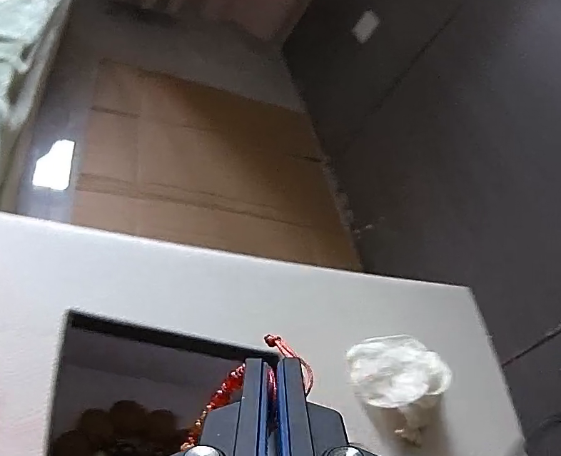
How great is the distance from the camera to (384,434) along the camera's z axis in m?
0.28

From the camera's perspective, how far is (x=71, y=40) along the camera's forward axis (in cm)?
110.0

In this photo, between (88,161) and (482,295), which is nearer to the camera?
(482,295)

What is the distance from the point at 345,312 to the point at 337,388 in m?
0.07

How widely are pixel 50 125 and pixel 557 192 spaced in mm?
1047

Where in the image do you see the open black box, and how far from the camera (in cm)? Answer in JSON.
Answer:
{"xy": [152, 332], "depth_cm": 18.3}

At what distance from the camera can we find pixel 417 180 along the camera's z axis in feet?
3.23

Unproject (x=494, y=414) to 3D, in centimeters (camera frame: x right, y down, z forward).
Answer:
(19.5, 16.6, 33.8)

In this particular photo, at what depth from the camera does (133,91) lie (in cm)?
109.0

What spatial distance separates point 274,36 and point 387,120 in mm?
712

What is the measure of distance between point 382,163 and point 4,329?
100.9cm

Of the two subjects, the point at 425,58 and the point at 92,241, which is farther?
the point at 425,58

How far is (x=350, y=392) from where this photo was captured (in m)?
0.29

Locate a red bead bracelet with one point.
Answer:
(227, 389)

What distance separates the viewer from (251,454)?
0.264ft

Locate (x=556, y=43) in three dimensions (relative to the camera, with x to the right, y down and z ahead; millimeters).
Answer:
(547, -374, 694)

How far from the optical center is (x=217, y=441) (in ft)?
0.28

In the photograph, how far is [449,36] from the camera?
94.4 cm

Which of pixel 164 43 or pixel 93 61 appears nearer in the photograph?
pixel 93 61

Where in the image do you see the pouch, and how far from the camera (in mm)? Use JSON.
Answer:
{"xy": [398, 375], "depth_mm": 289}
